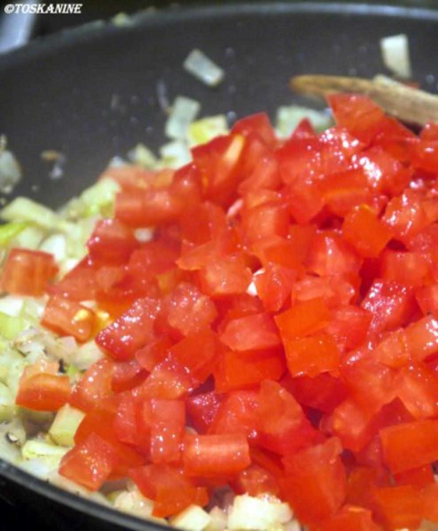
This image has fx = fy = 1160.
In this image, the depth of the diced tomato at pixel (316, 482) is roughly 229 millimeters.
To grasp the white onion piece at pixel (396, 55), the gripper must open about 8 millimeters.
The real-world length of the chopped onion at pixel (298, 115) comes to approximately 16 millimeters.
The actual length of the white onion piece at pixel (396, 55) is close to 12 millimeters.
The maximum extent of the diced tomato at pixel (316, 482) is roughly 17 millimeters.
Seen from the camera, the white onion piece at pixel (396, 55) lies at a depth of 322 millimeters.
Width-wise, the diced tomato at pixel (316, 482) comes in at 12 millimeters.
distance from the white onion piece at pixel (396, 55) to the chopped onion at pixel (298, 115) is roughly 32 millimeters
